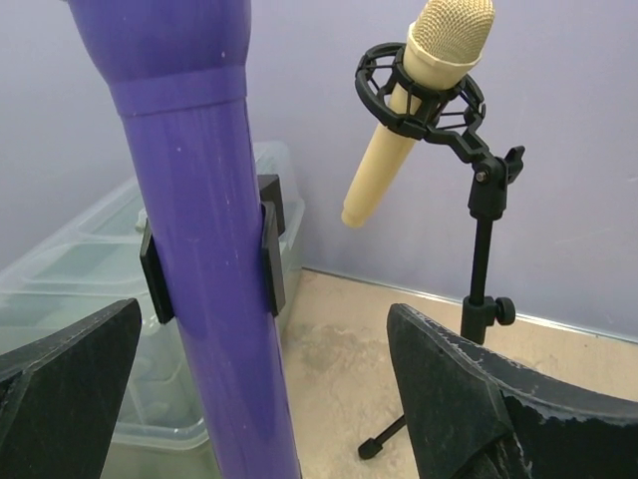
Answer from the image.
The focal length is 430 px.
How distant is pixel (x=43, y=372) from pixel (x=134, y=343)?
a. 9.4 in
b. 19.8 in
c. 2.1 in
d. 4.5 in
c. 2.1 in
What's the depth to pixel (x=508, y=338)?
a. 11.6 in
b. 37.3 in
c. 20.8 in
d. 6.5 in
c. 20.8 in
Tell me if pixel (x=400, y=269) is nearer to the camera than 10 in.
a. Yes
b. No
b. No
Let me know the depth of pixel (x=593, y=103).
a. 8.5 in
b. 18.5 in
b. 18.5 in
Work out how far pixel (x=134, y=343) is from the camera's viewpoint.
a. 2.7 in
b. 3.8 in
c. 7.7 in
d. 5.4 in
d. 5.4 in
